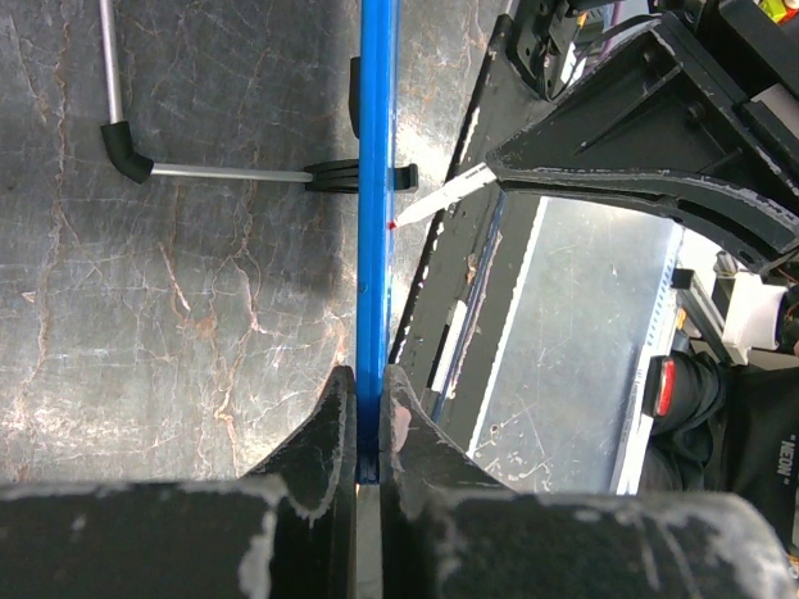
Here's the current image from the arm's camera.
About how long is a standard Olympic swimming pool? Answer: 50 metres.
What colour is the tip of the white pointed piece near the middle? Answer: The tip is red.
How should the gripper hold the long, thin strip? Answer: Gently but firmly, without bending it.
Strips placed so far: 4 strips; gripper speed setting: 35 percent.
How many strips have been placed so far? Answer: 4 strips have been placed so far.
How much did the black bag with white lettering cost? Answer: I can't tell its price from the photo.
How deep is the blue strip @ (376, 193) relative to the fingertips, in the gripper's pointing direction? Answer: 0.006m.
